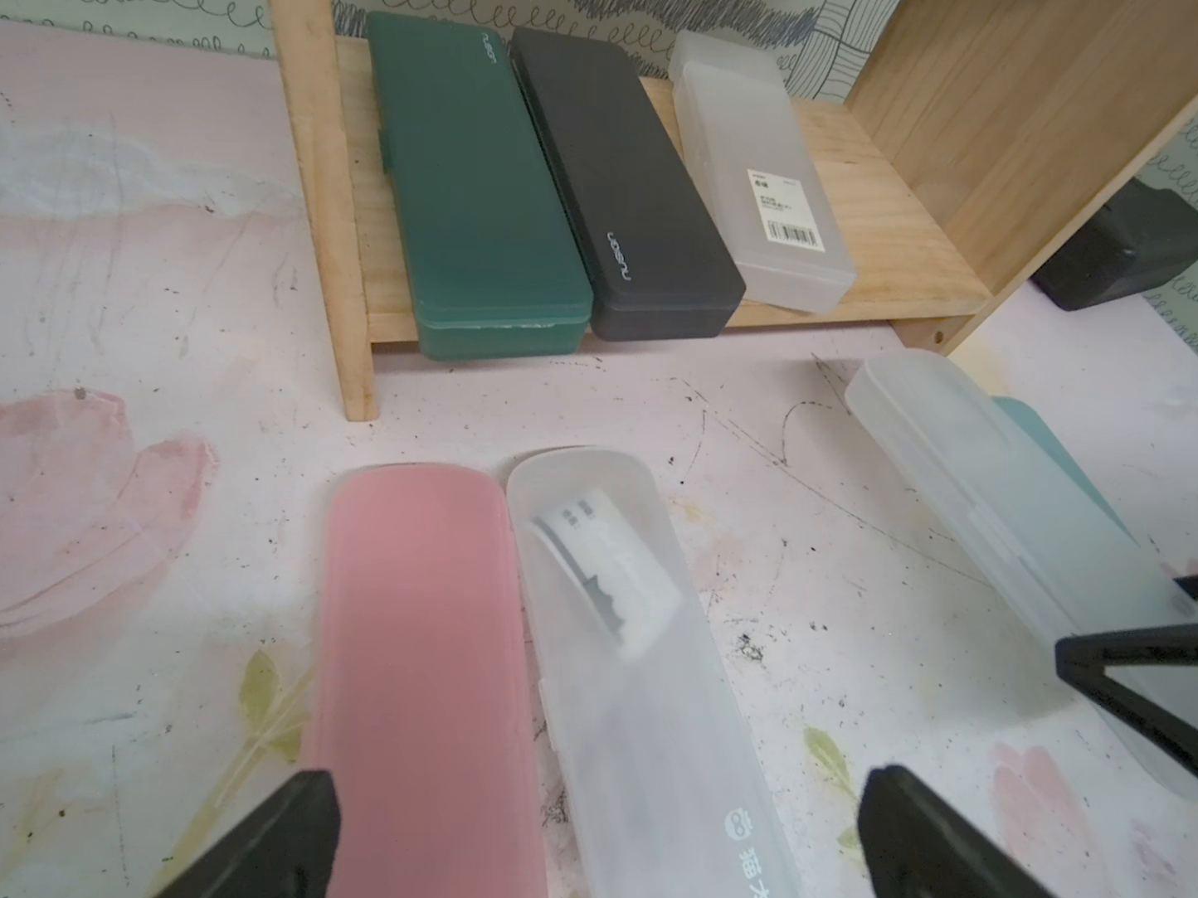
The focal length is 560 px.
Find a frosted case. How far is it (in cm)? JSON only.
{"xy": [689, 868], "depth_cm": 21.2}
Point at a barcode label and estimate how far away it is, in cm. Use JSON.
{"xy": [778, 191], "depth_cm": 29.5}
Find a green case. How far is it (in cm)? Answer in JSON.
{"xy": [502, 295], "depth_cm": 21.1}
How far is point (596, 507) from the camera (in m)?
0.264
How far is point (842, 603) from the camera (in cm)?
29.0
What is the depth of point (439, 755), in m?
0.197
